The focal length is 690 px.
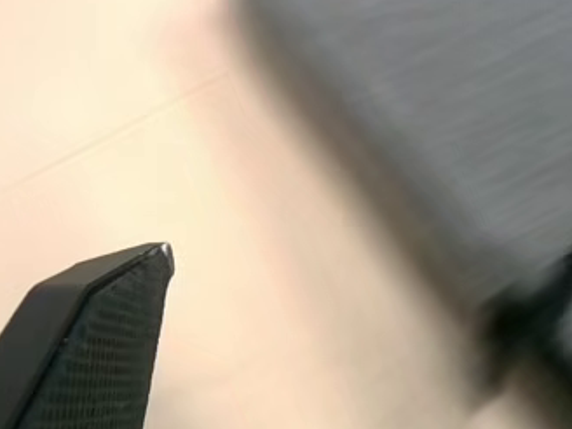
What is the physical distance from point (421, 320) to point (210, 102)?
4.94 inches

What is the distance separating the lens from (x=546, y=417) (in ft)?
0.530

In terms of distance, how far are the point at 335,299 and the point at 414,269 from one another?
2.4 centimetres

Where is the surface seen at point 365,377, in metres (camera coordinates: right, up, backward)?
(0.021, -0.042, -0.179)

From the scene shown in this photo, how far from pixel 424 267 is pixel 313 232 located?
4.0 cm

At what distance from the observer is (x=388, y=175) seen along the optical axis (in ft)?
0.633

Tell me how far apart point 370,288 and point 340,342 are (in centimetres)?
1.9

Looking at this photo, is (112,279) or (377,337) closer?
(112,279)

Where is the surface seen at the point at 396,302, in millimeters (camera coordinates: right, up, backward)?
(31, -24, -191)

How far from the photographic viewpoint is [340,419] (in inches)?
6.78

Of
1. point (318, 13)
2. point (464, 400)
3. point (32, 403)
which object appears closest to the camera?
point (32, 403)

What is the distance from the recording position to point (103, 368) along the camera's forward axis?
0.257ft

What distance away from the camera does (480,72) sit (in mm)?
200

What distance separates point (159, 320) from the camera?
0.102 m

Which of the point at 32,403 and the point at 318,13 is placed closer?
the point at 32,403

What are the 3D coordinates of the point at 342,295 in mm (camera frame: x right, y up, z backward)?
(16, -23, -196)

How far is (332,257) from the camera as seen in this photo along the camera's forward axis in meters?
0.206

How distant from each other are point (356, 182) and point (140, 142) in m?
0.090

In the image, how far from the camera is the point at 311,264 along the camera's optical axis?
206 millimetres

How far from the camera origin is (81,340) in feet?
0.239

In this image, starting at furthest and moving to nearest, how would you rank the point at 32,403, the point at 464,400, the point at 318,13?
1. the point at 318,13
2. the point at 464,400
3. the point at 32,403

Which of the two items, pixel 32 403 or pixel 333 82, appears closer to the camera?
pixel 32 403
